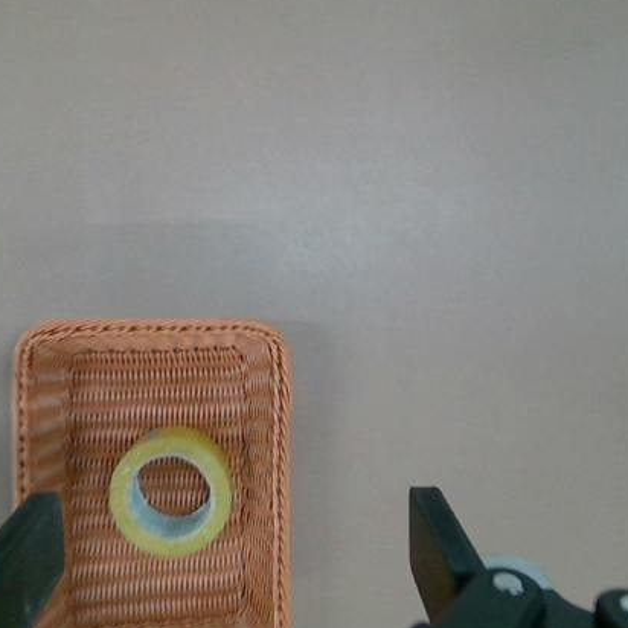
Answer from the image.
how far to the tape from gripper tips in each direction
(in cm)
left 9.2; down 21.6; forward 36.2

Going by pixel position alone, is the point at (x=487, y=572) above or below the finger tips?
below

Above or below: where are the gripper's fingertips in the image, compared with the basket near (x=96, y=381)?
below

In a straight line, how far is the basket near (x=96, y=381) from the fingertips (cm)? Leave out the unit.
44.0

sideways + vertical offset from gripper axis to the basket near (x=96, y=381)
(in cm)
left 15.8; down 8.2

